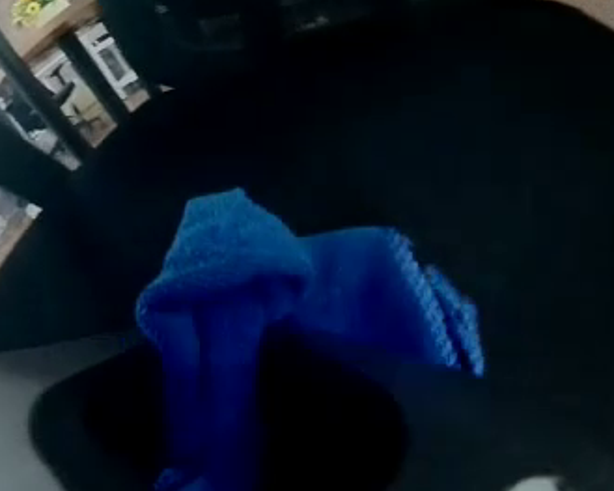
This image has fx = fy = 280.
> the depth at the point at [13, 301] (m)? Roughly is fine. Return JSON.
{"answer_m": 0.14}
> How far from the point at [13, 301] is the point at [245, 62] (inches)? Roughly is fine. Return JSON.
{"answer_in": 13}
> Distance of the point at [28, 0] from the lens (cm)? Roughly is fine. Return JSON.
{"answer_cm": 32}
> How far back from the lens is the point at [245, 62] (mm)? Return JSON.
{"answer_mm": 282}
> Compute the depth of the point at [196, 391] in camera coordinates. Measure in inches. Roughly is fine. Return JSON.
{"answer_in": 3}
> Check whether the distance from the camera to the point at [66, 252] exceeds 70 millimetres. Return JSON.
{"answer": true}
